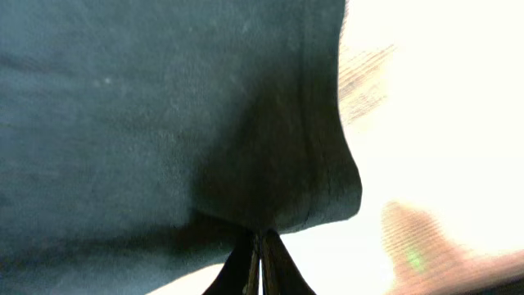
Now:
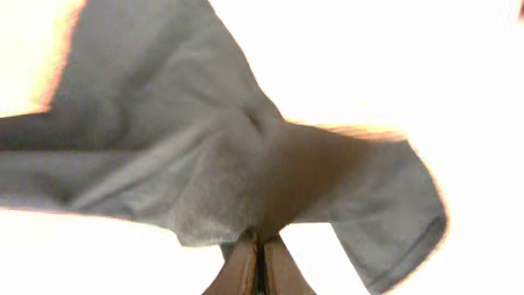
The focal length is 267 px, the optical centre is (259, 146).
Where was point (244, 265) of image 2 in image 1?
on the gripper
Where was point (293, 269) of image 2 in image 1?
on the gripper
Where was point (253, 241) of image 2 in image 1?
on the gripper
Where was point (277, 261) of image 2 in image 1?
on the gripper
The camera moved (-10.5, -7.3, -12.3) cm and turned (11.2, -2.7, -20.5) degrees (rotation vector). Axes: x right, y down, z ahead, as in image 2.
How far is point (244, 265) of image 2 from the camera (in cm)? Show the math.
Same point in image 1: it moves with the camera, so can't triangulate
Depth by eye ≈ 6.6 cm
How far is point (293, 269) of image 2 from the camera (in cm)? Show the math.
Same point in image 1: it moves with the camera, so can't triangulate
Depth by eye ≈ 6.4 cm
